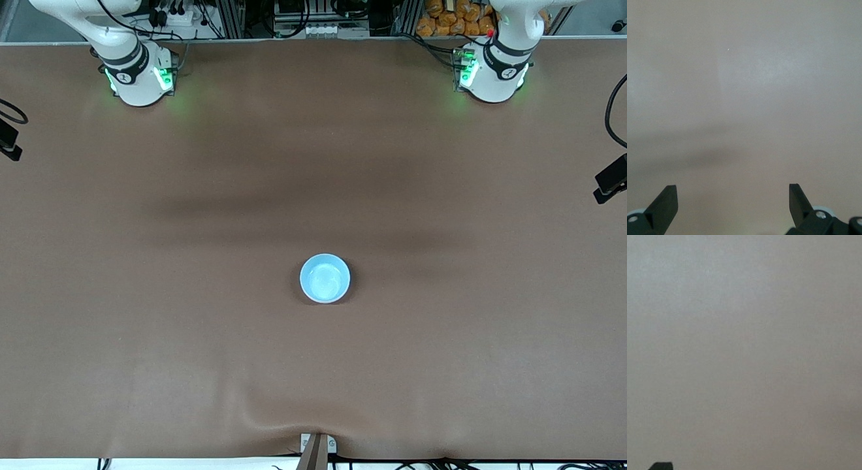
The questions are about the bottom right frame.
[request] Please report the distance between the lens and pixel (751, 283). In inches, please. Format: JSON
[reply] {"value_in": 23.6}
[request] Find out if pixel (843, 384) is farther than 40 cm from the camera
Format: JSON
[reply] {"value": true}
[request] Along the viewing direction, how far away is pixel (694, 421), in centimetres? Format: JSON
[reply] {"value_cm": 63.4}
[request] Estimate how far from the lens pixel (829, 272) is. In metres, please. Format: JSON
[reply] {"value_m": 0.578}
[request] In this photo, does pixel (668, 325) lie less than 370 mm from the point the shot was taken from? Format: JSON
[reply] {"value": false}
